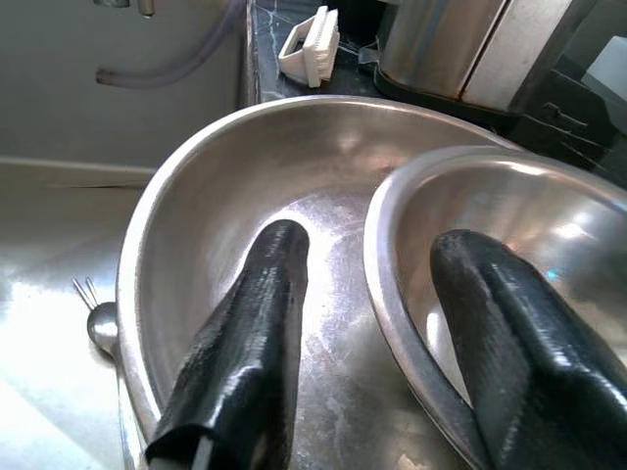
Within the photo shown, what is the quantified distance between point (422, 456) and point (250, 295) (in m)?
0.07

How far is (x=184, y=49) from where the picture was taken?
1.313 ft

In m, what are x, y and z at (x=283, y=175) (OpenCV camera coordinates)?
(-0.013, -0.025, 0.177)

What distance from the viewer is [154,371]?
0.09 metres

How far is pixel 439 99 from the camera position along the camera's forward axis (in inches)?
10.19

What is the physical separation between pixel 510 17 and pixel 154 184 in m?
0.22

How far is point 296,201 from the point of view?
0.574 ft

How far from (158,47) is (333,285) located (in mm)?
366

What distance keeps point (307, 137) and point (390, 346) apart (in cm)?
12.2

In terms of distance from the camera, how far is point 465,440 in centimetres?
7.1

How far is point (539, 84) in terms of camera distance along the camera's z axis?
258mm

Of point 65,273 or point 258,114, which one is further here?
point 65,273

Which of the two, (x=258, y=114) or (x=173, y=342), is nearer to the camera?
(x=173, y=342)

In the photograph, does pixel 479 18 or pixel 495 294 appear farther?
pixel 479 18

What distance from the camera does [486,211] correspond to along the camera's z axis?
0.15 m

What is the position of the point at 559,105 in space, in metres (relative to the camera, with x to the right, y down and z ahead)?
(0.211, -0.109, 0.332)

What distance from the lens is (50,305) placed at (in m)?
0.37

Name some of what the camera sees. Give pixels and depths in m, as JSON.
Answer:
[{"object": "outer bowl", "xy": [216, 186], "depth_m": 0.150}, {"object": "inner bowl", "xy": [393, 283], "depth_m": 0.092}]
